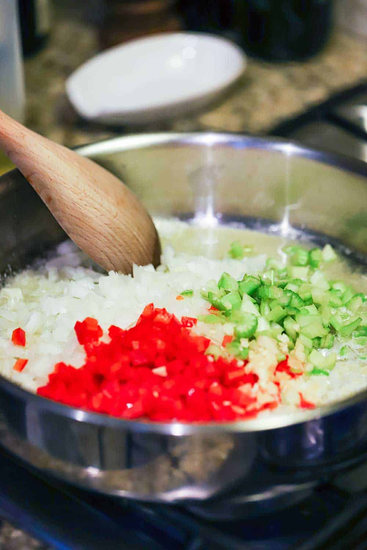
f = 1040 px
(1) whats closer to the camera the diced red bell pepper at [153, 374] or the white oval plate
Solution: the diced red bell pepper
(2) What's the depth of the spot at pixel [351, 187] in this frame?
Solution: 76.9cm
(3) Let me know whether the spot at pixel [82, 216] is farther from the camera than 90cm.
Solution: no
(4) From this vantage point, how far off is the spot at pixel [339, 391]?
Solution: 63.7cm
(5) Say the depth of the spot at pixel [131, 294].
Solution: 68.7cm
